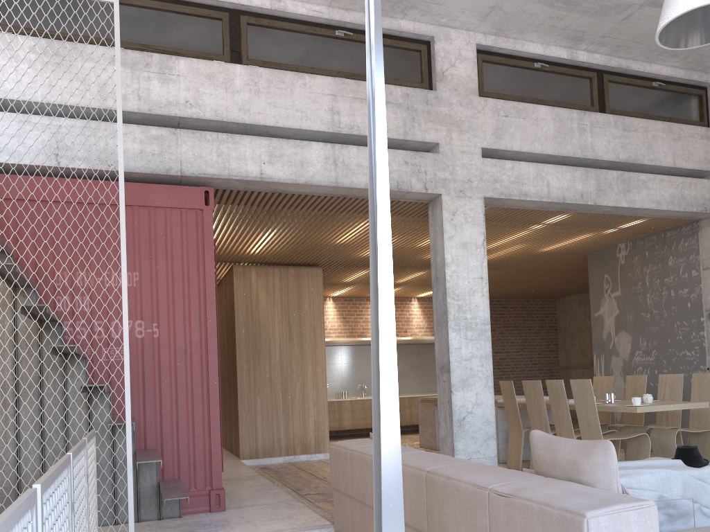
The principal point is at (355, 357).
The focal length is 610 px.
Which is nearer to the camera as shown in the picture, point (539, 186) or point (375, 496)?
point (375, 496)

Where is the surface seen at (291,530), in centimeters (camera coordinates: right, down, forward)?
(-51, 138, 486)

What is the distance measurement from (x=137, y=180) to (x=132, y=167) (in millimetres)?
237

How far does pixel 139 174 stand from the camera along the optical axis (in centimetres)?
558

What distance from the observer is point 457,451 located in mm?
6488

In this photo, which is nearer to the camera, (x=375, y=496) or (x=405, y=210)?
(x=375, y=496)

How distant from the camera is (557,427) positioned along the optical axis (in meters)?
7.17

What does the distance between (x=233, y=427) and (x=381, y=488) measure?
28.0 feet

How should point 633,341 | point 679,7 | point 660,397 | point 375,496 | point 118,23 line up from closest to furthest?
point 375,496
point 679,7
point 118,23
point 660,397
point 633,341

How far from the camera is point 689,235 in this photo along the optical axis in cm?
845

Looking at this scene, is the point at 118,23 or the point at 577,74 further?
the point at 577,74

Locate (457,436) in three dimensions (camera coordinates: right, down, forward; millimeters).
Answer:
(1093, 847, 6495)

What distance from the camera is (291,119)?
19.8ft

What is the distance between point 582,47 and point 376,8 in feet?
20.4

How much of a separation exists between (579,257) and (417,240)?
141 inches

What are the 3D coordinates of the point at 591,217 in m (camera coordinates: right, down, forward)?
(3.08, -1.82, 7.93)

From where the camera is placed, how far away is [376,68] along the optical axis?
7.10 ft

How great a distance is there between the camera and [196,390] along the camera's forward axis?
5.73 metres

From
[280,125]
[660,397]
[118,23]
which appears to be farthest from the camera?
[660,397]

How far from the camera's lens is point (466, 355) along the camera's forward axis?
21.6 ft

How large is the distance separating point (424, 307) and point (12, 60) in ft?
36.5

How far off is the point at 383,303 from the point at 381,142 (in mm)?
574

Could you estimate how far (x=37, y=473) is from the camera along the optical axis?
5.14m
